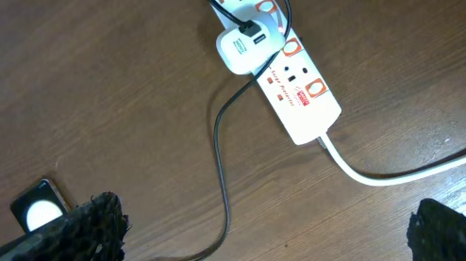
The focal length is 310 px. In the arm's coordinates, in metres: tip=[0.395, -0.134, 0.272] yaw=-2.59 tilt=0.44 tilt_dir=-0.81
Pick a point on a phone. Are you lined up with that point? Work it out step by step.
Phone: at (40, 206)
Going straight down, the gripper lands at: (293, 130)
Gap right in the image ≈ -0.335 m
Gap up in the image ≈ -0.108 m
Image right, in the arm's axes = (cos(yaw), sin(yaw)) = (cos(-2.59), sin(-2.59)) = (-0.852, -0.524)
Image up, in the arm's axes = (-sin(yaw), cos(yaw)) = (0.524, -0.852)
Move = gap right × image right + gap up × image up = -0.335 × (-0.852, -0.524) + (-0.108) × (0.524, -0.852) = (0.229, 0.268) m
Target = tip + move = (0.395, -0.134) + (0.229, 0.268) = (0.624, 0.134) m
Length of the move = √(0.229² + 0.268²) = 0.353 m
Lined up (within 0.02 m)? 0.353 ≥ 0.02, so no
